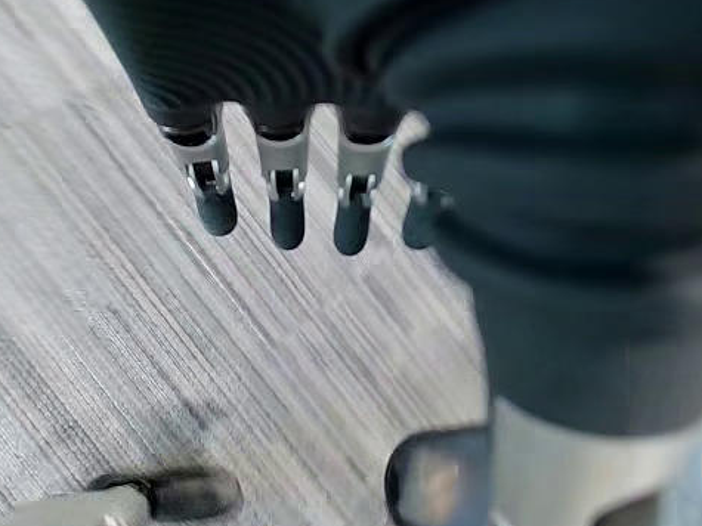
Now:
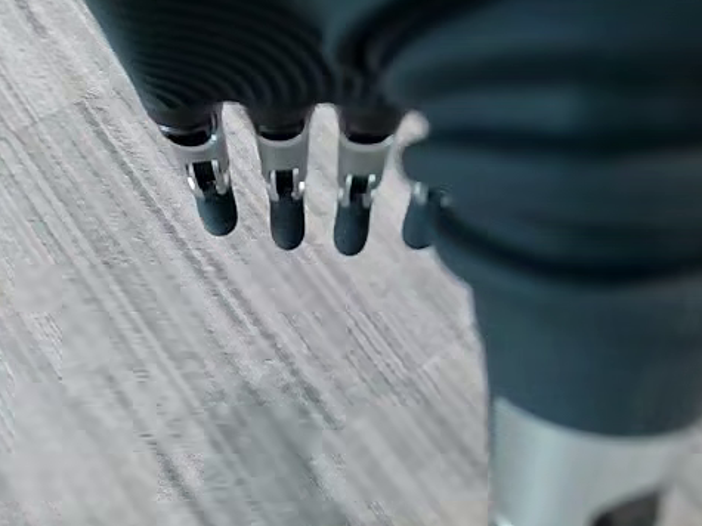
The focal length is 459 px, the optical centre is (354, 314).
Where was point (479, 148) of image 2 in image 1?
on the gripper
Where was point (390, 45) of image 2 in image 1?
on the gripper
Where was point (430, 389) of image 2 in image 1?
[335, 310]
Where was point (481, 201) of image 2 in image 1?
on the gripper
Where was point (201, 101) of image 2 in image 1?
on the gripper
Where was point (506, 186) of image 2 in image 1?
on the gripper
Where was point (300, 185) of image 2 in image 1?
on the gripper
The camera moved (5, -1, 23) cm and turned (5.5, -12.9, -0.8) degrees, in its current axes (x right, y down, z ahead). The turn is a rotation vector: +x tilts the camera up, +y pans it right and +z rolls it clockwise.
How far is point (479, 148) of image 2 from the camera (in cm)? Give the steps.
Same point in image 1: it moves with the camera, so can't triangulate
Depth by eye ~ 5.0 cm
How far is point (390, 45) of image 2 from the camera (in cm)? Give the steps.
Same point in image 1: it moves with the camera, so can't triangulate
Depth by eye ~ 5.5 cm
